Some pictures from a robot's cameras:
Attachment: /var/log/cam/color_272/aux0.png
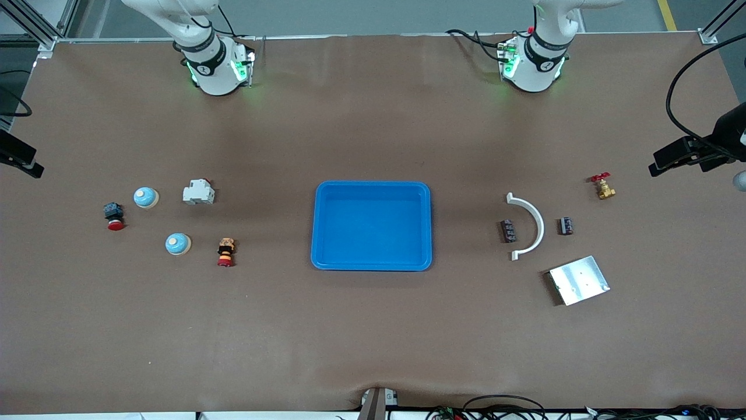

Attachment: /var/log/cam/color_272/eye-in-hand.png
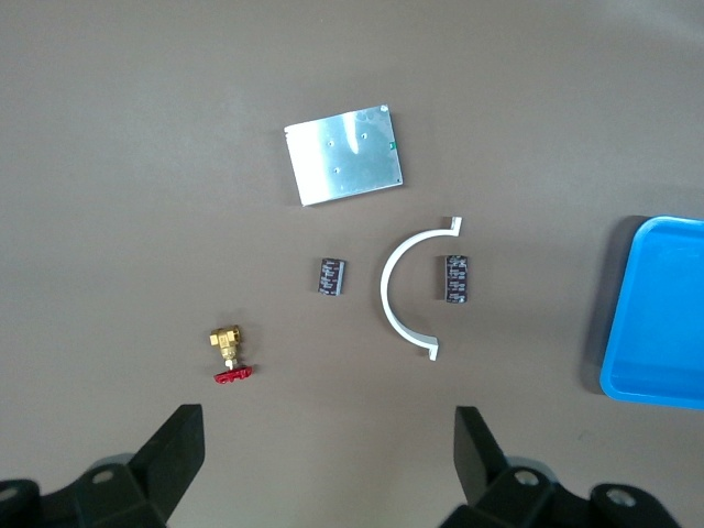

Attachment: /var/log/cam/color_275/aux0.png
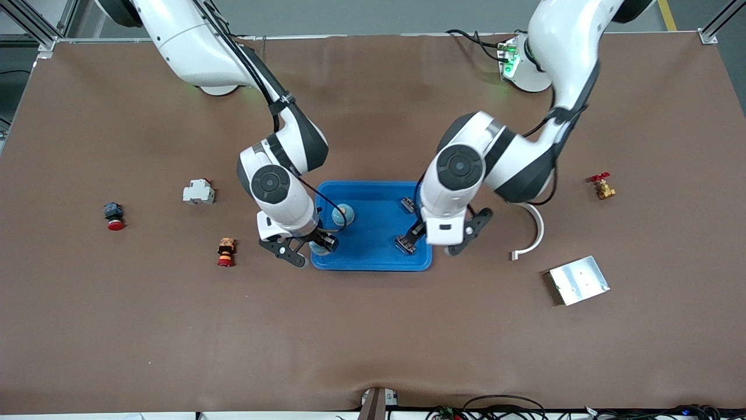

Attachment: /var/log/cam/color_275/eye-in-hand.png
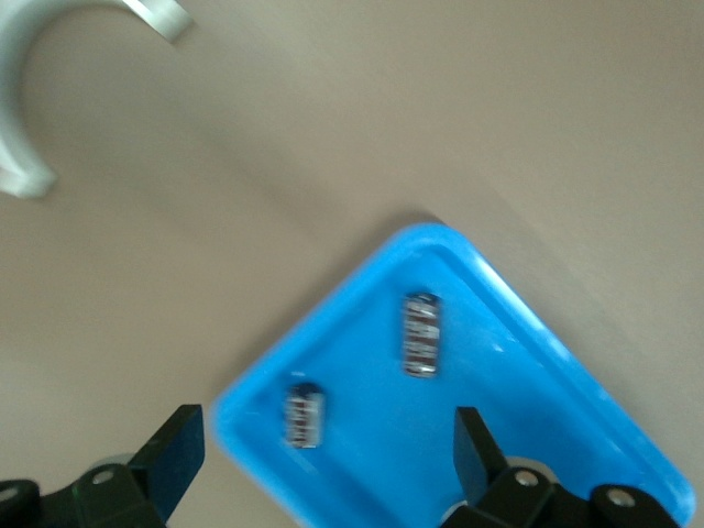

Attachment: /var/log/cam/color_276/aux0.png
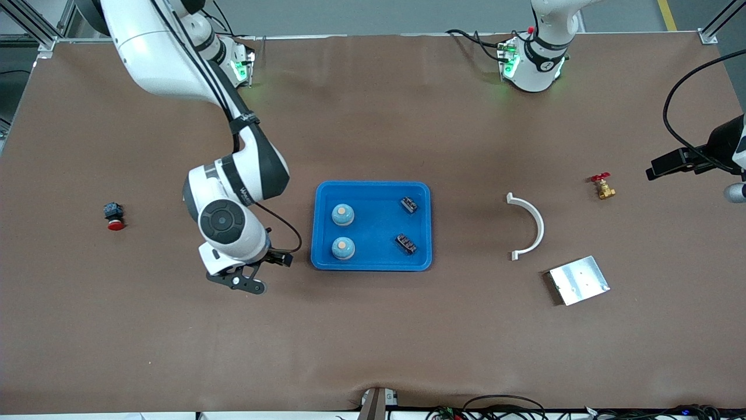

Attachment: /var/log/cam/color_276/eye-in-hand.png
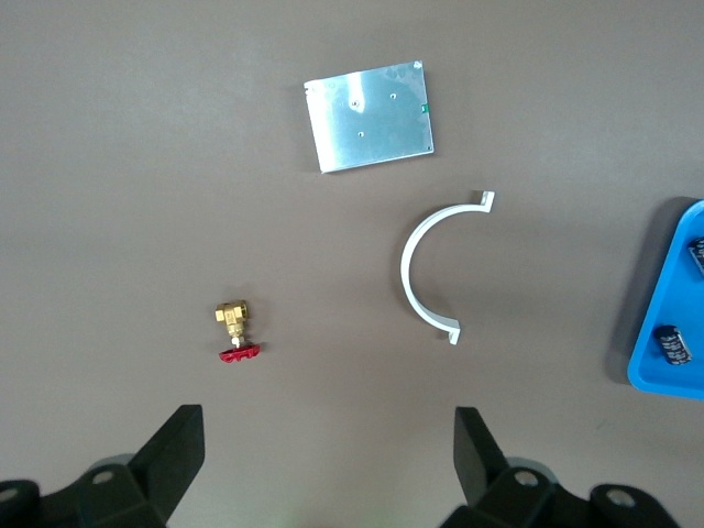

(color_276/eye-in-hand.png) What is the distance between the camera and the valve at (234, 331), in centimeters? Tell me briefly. I'd say 54.8 centimetres.
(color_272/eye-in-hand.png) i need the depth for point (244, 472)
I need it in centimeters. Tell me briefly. Maybe 64.7 centimetres.
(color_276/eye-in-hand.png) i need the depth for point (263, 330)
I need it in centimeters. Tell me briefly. It's about 57.3 centimetres away.
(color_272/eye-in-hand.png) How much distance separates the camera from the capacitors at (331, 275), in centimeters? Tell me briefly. About 56.6 centimetres.
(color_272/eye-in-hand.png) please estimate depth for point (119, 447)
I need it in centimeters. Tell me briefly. 63.6 centimetres, roughly.
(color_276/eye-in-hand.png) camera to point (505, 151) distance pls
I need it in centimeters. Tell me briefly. About 52.0 centimetres from the camera.
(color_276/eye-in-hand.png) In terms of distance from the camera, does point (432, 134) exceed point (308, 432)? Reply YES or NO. NO
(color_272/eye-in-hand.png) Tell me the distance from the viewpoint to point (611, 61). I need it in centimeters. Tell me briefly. 54.9 centimetres or so.
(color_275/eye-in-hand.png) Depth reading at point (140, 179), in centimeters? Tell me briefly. Somewhere near 34.6 centimetres.
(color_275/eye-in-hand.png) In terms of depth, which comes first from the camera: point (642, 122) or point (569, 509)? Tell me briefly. The nearer one is point (569, 509).
